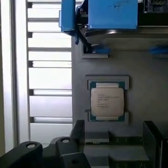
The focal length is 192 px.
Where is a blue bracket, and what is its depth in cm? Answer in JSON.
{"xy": [113, 10], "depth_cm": 9.7}
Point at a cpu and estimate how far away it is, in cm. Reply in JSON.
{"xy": [107, 102], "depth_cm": 24.0}
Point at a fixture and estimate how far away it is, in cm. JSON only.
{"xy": [152, 93], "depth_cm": 25.3}
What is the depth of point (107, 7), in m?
0.097
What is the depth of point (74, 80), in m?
0.253
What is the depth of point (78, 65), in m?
0.252
